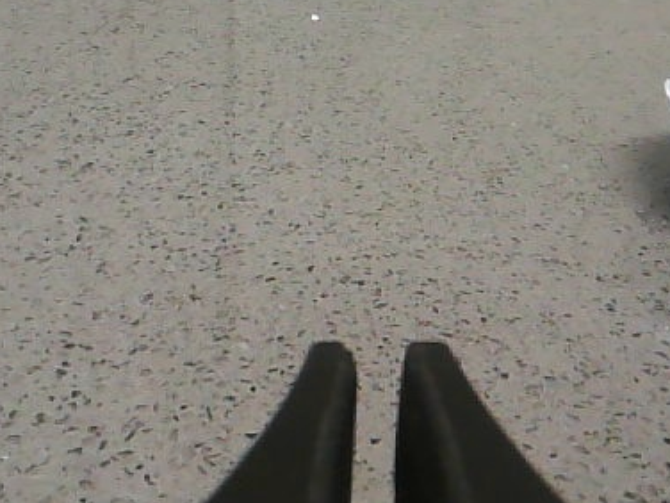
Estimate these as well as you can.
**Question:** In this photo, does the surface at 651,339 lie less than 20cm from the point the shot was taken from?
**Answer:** Nope

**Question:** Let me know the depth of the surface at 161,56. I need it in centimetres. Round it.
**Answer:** Approximately 37cm

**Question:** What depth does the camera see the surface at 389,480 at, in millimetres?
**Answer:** Approximately 197mm

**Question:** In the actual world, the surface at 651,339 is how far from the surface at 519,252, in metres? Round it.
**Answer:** Approximately 0.05m

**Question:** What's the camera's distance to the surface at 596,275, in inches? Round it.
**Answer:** Approximately 10in

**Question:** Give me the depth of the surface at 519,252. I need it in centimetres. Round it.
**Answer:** Approximately 27cm

